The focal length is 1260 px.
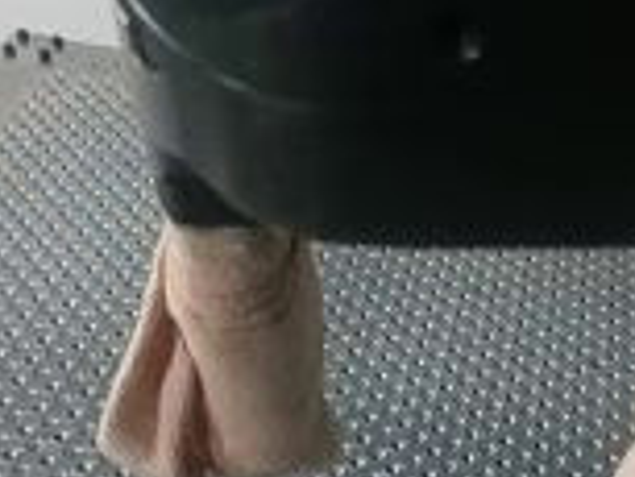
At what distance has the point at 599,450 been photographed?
704mm

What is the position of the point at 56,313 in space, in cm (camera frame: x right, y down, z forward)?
(-15.9, 4.6, 78.6)

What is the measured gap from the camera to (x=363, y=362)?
0.760 m

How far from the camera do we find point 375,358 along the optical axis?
766 mm

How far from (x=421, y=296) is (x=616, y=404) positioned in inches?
6.00

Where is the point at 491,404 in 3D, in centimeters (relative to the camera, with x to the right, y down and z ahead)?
(10.3, 9.8, 73.3)

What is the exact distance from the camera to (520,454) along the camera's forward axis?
2.290ft

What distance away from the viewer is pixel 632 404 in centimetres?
73.9

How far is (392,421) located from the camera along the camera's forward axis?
716 mm

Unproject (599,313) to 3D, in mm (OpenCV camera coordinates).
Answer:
(186, 49, 821)

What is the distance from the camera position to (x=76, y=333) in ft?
2.527

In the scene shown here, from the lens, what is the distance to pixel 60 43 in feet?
3.664

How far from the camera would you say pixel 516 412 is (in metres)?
0.729
